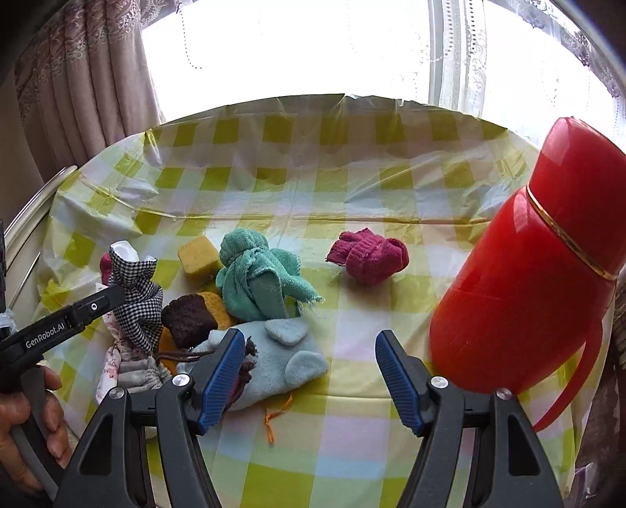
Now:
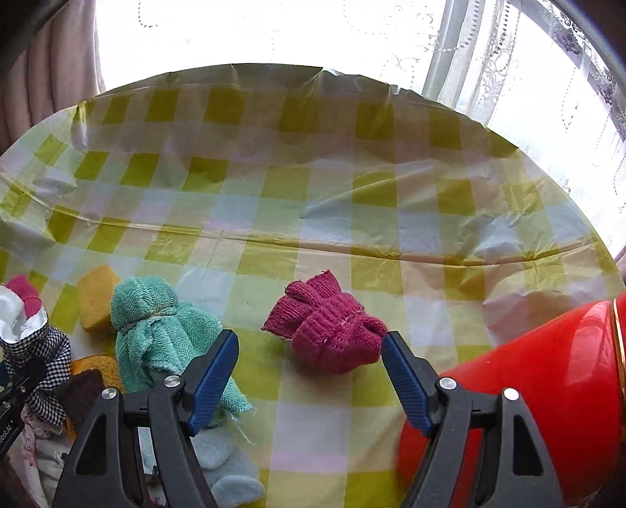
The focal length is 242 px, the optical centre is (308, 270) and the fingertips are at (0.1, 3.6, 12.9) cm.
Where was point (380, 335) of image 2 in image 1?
[400, 247]
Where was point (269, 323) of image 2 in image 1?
[330, 255]
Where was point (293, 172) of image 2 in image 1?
[335, 173]
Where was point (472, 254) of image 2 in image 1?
[476, 214]
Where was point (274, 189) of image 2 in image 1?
[323, 186]
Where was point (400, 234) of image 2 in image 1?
[417, 206]
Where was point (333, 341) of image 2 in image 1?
[372, 255]
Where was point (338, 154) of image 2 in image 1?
[366, 157]
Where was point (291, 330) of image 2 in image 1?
[345, 258]
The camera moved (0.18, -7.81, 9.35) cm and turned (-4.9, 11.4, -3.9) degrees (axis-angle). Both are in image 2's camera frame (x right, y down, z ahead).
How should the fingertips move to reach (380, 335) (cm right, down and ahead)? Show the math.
In image 1: (400, 247)
Lens distortion: small
With the camera's turn undone = (400, 247) rotated by (4.9, -11.4, 3.9) degrees = (351, 232)
Shift in y = 232 - 335 = -103 px
Pixels from centre = 232 - 270 = -38 px
Depth = (focal length × move down - pixels from centre × move ahead) / shift = (242 × (-7.81) - (-38) × 9.35) / (-103) = (-1890.02 - (-355.3)) / (-103) = -1534.72 / (-103) = 14.9 cm
Right of the camera ≈ 4.7 cm
Down from the camera ≈ 4.3 cm
From the fingertips = (right, down, depth) - fingertips = (4.7, 4.3, 14.9) - (0.1, 3.6, 12.9) = (4.6, 0.7, 2.0) cm
Between the fingers? no
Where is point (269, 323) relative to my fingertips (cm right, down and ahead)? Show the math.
In image 1: (330, 255)
Lens distortion: small
With the camera's turn undone = (330, 255) rotated by (4.9, -11.4, 3.9) degrees = (283, 234)
Shift in y = 234 - 323 = -89 px
Pixels from centre = 234 - 270 = -36 px
Depth = (focal length × move down - pixels from centre × move ahead) / shift = (242 × (-7.81) - (-36) × 9.35) / (-89) = (-1890.02 - (-336.6)) / (-89) = -1553.42 / (-89) = 17.5 cm
Right of the camera ≈ -2.9 cm
Down from the camera ≈ 4.0 cm
From the fingertips = (right, down, depth) - fingertips = (-2.9, 4.0, 17.5) - (0.1, 3.6, 12.9) = (-3.0, 0.4, 4.6) cm
Between the fingers? no
